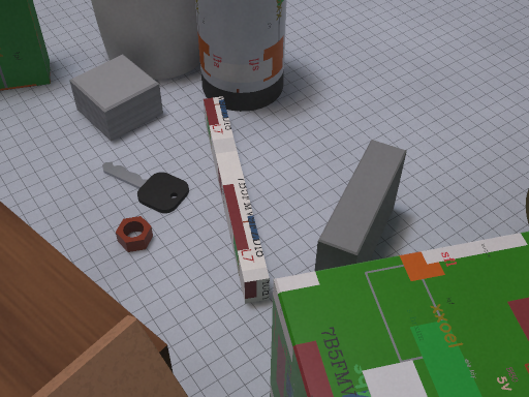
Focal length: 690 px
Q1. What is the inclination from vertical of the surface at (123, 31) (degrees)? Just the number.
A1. 3

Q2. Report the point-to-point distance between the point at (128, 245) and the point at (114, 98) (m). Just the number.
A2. 0.095

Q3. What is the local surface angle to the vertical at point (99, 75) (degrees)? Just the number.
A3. 90

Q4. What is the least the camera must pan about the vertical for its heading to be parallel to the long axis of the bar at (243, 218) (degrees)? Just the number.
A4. 12

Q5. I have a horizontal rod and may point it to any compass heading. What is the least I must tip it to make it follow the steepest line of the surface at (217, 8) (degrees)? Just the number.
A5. 90

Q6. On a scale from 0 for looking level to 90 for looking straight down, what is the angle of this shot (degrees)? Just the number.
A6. 49

